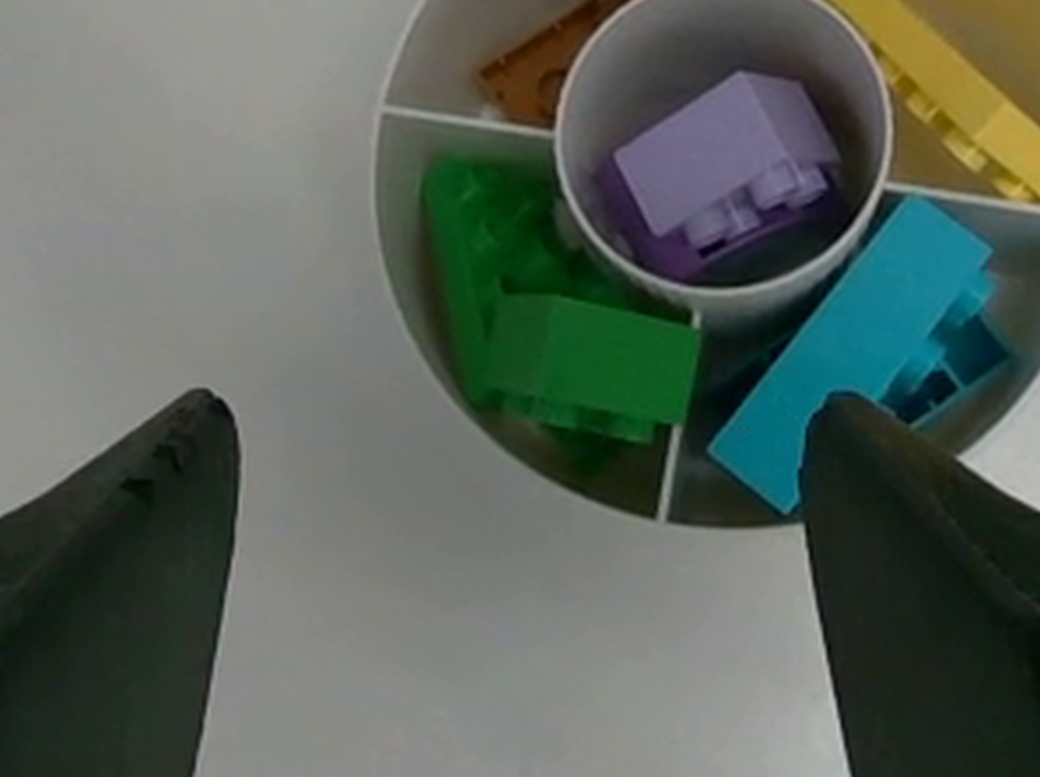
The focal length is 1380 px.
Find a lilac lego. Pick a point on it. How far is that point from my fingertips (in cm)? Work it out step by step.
Where the fingertips would meet: at (517, 428), depth ≈ 14.9 cm
Lilac lego: at (740, 166), depth ≈ 26.2 cm
Forward = object depth - fingertip depth = 26.2 - 14.9 = 11.3 cm
Right of the fingertips ≈ 4.1 cm
Down from the fingertips ≈ -3.2 cm
Total distance = √(forward² + right² + down²) = √(11.3² + 4.1² + (-3.2)²) = 12.4 cm
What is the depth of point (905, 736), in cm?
11.0
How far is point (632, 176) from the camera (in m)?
0.27
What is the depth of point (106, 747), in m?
0.10
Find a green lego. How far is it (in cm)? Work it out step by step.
Pixel: (600, 369)
Opposite edges: (489, 346), (691, 389)
Size in pixels = √((691 - 489)² + (389 - 346)²) = 207 px
Actual size ≈ 4.1 cm
Distance from the camera = focal length · actual size / size in pixels = 1380 · 4.1 / 207 = 27.3 cm
